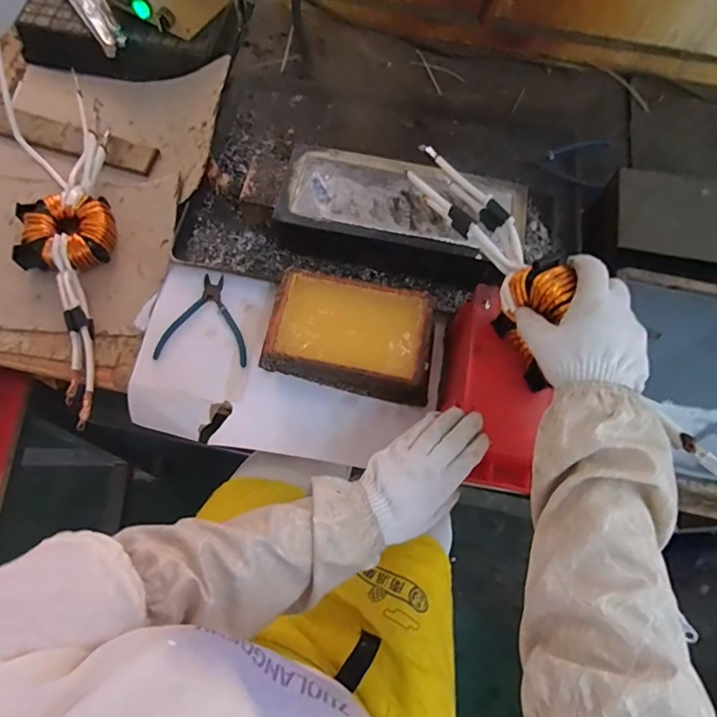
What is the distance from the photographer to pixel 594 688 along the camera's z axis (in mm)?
290

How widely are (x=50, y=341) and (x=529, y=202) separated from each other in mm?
713

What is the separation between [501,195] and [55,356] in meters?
0.669

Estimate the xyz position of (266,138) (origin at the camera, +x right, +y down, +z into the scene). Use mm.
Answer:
(-156, -370, 811)

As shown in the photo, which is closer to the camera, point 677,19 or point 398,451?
point 398,451

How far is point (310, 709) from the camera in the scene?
0.286 meters

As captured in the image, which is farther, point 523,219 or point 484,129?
point 484,129

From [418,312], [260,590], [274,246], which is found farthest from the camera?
[274,246]

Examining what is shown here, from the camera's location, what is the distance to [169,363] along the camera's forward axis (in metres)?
0.646

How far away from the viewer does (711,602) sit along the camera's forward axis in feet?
4.264

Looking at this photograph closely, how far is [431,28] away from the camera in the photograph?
942mm

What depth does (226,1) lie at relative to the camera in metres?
0.857

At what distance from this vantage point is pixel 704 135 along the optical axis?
2.983 ft

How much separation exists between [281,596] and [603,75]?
1054mm

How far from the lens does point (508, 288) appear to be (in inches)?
20.15

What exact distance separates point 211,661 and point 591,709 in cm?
22.8

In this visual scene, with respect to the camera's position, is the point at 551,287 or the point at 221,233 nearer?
the point at 551,287

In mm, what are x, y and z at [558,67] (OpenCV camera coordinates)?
(379, -554, 934)

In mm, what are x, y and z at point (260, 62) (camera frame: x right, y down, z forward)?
(-183, -550, 895)

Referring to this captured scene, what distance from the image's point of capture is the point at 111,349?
67.2 cm

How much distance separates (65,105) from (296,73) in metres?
0.449

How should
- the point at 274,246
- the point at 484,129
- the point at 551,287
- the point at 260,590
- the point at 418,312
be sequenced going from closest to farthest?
1. the point at 260,590
2. the point at 551,287
3. the point at 418,312
4. the point at 274,246
5. the point at 484,129

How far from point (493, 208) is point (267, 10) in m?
0.717
